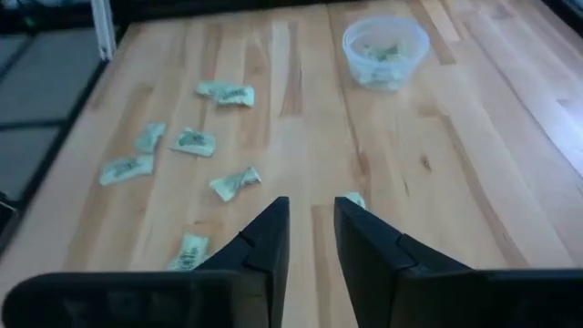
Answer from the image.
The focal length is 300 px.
1. In an image editor, if I drag the green-white packet at pixel (126, 168) horizontally until it overlaps the gripper, which direction, left or right, do I drag?
A) left B) right
B
2. Suppose you trimmed away the left half of the picture. Would most of the pale green packet at pixel (195, 142) remain?
A) no B) yes
A
3. If the gripper moved a little to the left in this view, would it get closer to the pale green packet at pixel (195, 142)?
A) yes B) no
A
